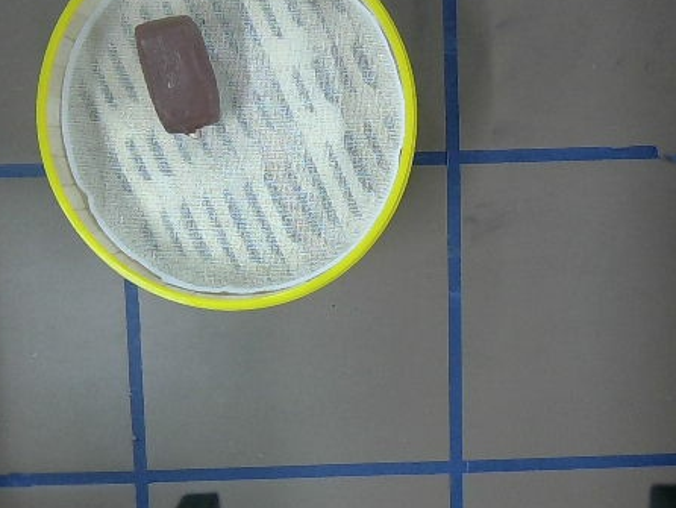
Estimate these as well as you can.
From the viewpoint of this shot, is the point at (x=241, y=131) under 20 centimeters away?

no

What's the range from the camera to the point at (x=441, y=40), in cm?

Around 51 centimeters.

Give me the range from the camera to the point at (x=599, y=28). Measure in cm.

Around 50 centimeters.

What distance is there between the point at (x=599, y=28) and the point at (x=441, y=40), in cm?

Roughly 12 centimeters.

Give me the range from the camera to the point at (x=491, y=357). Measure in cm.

About 54 centimeters.

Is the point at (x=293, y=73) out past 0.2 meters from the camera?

yes

